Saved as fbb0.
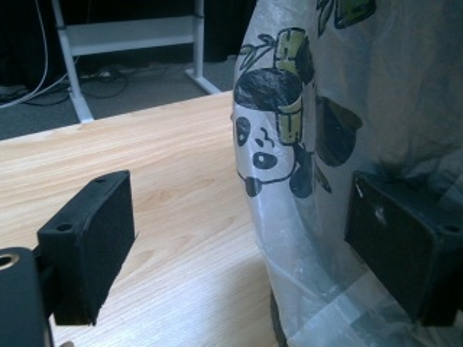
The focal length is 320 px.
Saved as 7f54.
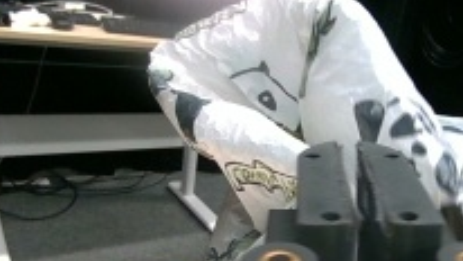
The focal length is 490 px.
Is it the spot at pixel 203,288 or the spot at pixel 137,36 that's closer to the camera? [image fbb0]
The spot at pixel 203,288.
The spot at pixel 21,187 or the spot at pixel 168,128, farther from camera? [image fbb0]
The spot at pixel 168,128 is further.
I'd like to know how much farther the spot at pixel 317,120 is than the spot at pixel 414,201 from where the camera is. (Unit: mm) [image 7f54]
Depth difference is 69 mm.
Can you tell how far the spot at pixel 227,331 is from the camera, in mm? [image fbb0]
226 mm.
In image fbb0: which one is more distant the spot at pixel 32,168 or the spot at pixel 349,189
I'd go with the spot at pixel 32,168.
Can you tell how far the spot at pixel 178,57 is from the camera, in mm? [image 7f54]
About 188 mm.
